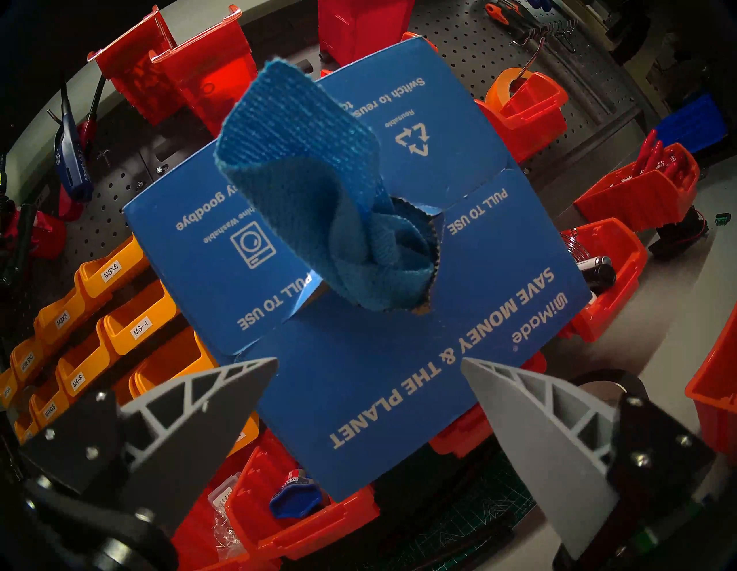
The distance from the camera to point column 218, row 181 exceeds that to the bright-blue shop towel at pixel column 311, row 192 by 1.5 in.
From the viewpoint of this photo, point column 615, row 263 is 9.3 in away.
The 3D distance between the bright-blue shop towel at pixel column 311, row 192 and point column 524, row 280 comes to 4.6 in.
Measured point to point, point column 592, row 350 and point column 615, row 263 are 5.6 in apart.
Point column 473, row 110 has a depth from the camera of 5.4 in.
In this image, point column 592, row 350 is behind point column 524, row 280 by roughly 7.1 in.
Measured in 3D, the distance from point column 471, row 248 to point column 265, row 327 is 4.1 in.
